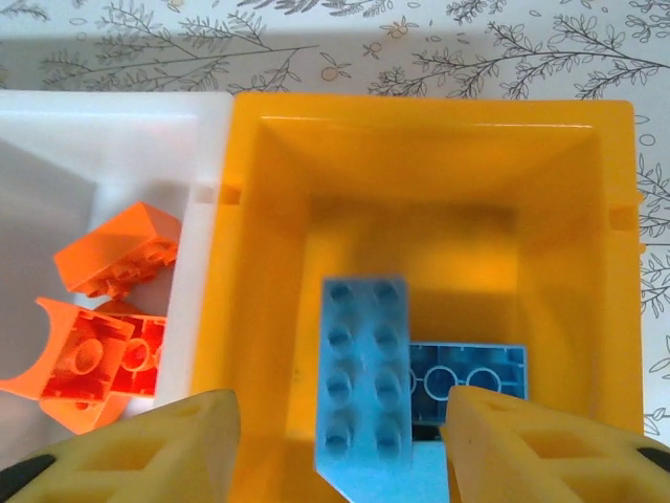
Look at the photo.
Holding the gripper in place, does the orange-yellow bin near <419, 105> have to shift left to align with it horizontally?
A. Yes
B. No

A

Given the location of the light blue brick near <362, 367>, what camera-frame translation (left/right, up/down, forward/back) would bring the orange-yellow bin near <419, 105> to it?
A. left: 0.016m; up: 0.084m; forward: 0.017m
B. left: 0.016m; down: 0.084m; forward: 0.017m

B

